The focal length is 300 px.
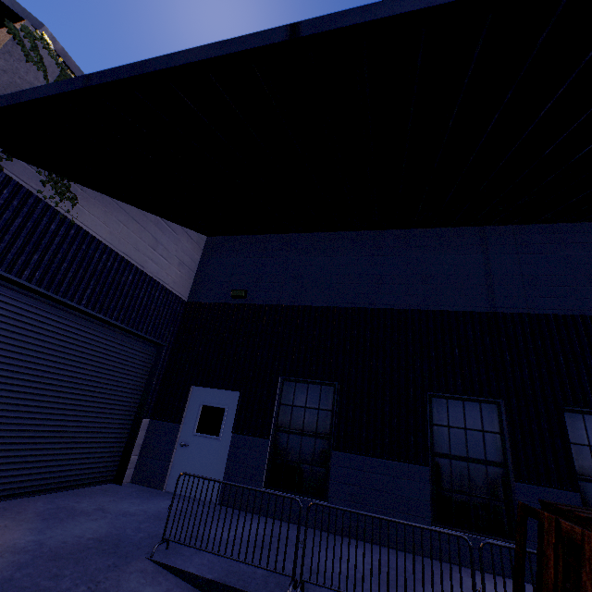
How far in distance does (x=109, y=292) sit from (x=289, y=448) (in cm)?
554

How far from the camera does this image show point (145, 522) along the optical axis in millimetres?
5164

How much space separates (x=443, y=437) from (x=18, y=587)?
270 inches

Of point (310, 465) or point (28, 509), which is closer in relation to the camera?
point (28, 509)

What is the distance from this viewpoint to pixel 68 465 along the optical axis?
6.18 m

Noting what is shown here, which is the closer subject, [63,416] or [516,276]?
[63,416]

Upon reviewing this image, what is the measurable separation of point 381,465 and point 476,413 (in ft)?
7.68

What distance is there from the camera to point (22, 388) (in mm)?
5352

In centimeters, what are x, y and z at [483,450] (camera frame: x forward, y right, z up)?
(610, 386, -317)

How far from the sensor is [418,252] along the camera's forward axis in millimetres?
8172

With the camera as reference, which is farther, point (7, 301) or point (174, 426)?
point (174, 426)

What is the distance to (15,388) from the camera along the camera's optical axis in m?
5.24

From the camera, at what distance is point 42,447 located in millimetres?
5684

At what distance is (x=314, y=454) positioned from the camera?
6.84m

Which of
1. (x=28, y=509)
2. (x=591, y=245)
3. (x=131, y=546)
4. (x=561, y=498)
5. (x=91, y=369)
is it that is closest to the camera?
(x=131, y=546)

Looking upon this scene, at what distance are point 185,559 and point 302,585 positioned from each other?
1.67m

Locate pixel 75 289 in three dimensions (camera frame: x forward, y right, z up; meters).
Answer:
(6.04, -4.50, 0.12)

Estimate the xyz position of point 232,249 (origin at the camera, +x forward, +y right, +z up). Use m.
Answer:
(9.91, -2.12, 1.56)

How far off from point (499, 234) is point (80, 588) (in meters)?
10.1

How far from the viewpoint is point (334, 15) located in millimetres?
2580

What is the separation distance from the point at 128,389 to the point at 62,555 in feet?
13.7

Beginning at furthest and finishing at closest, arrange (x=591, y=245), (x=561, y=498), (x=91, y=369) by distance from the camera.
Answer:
(x=591, y=245)
(x=91, y=369)
(x=561, y=498)

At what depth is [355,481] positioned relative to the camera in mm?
6293
